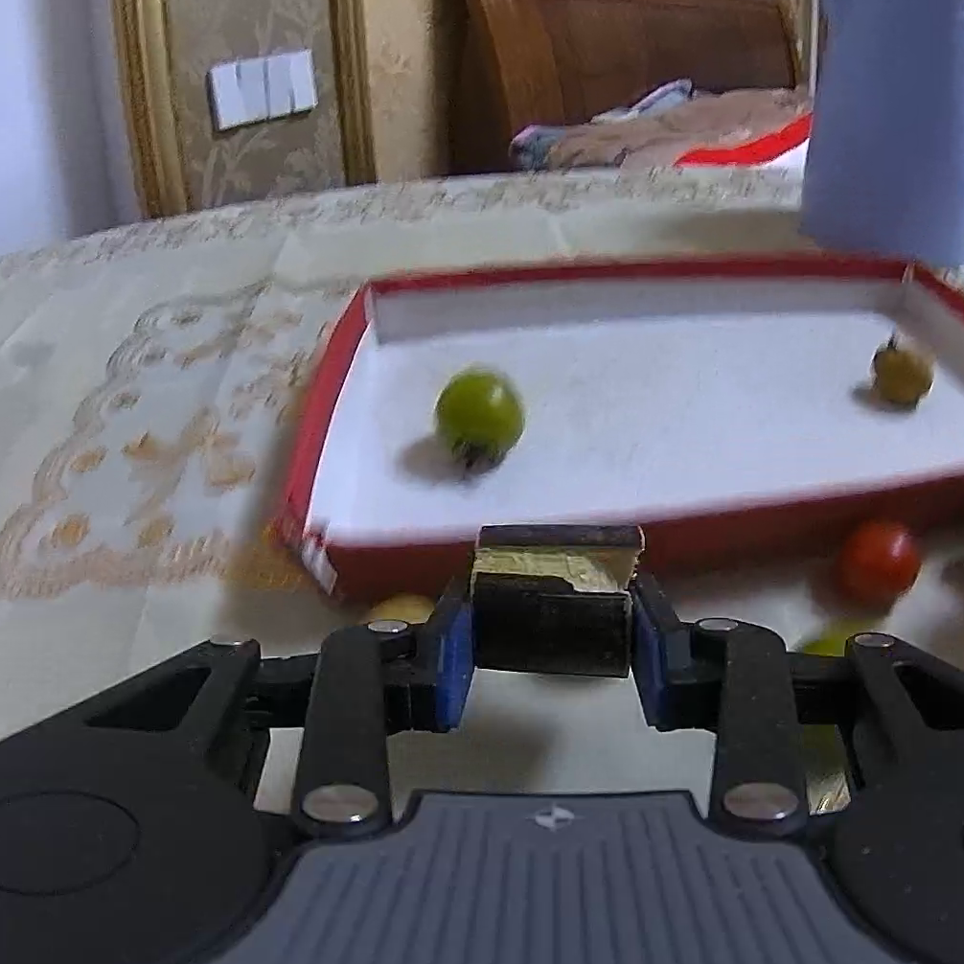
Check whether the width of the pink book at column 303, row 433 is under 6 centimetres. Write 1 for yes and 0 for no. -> I don't see any pink book in this image.
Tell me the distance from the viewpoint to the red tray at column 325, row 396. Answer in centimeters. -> 27.5 centimetres
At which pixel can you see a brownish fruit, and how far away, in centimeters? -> column 901, row 373, 30.1 centimetres
